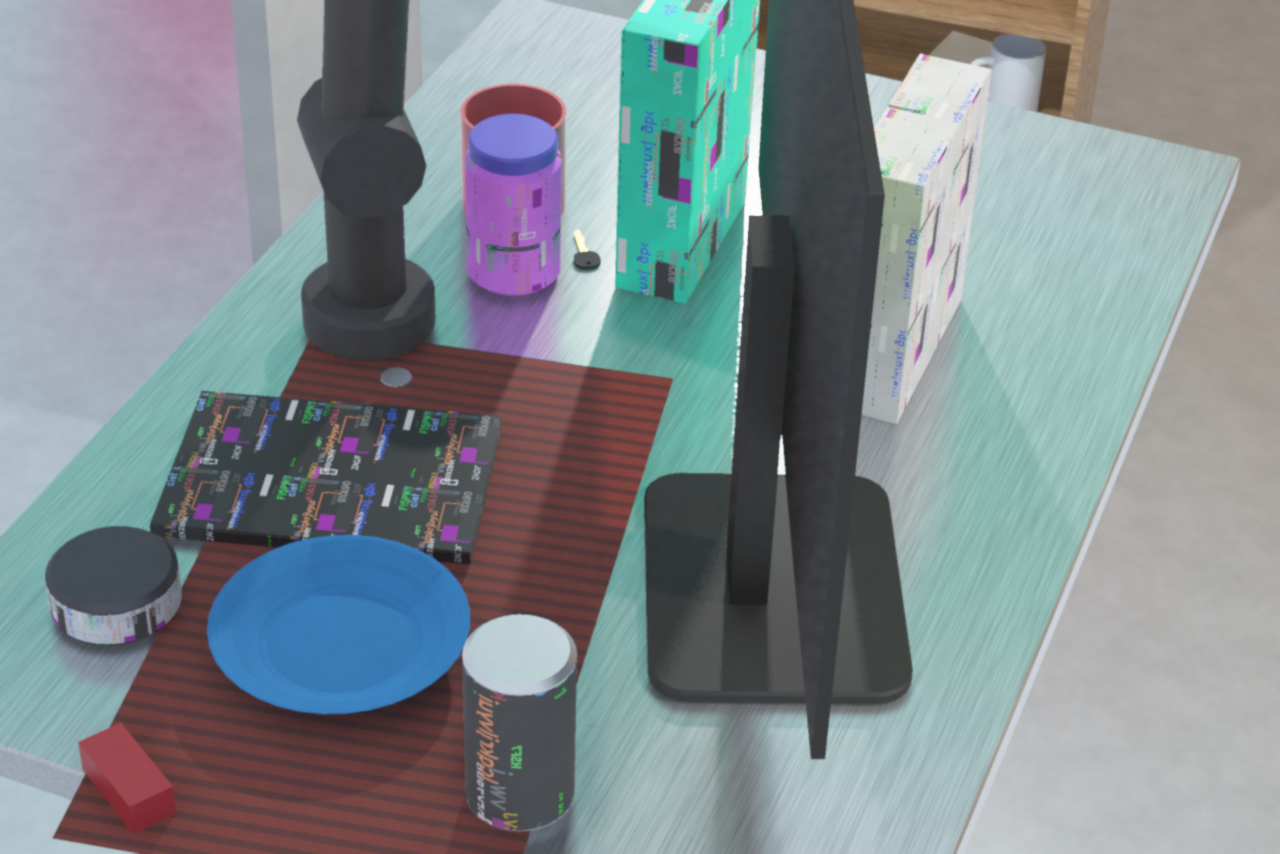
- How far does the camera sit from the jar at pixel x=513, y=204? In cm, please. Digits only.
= 187
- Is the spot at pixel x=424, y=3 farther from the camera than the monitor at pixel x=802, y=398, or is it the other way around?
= spot at pixel x=424, y=3
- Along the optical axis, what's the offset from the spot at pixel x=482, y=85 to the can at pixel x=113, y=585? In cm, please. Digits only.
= -57
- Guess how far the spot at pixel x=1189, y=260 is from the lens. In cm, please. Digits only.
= 200
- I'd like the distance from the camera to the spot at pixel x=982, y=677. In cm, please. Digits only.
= 162
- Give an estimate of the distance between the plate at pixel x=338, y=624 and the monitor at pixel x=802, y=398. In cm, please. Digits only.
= 38
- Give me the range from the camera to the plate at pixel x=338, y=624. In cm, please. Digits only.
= 163
